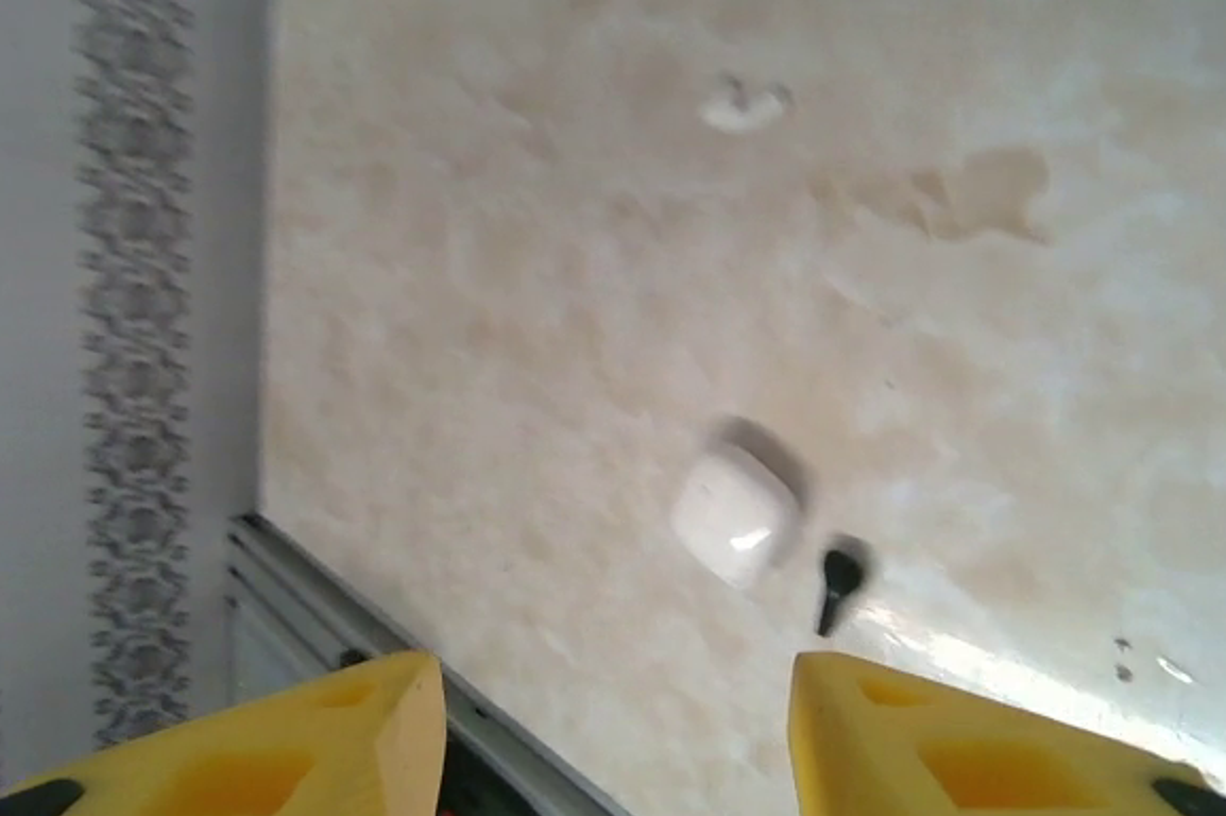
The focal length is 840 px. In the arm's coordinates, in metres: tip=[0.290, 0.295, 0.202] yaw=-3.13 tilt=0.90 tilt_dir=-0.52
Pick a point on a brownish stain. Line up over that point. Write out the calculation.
Brownish stain: at (972, 198)
Where the gripper would land: (1131, 484)
Gap right in the picture ≈ -0.043 m
Gap up in the picture ≈ 0.081 m
Picture right, in the arm's axes = (cos(yaw), sin(yaw)) = (cos(-3.13), sin(-3.13)) = (-1.000, -0.012)
Picture up, in the arm's axes = (-sin(yaw), cos(yaw)) = (0.012, -1.000)
Move = gap right × picture right + gap up × picture up = -0.043 × (-1.000, -0.012) + 0.081 × (0.012, -1.000) = (0.044, -0.080) m
Target = tip + move = (0.290, 0.295) + (0.044, -0.080) = (0.334, 0.215) m
Length of the move = √(0.044² + (-0.080)²) = 0.091 m
Lined up before the move (within 0.02 m)? 0.091 ≥ 0.02, so no
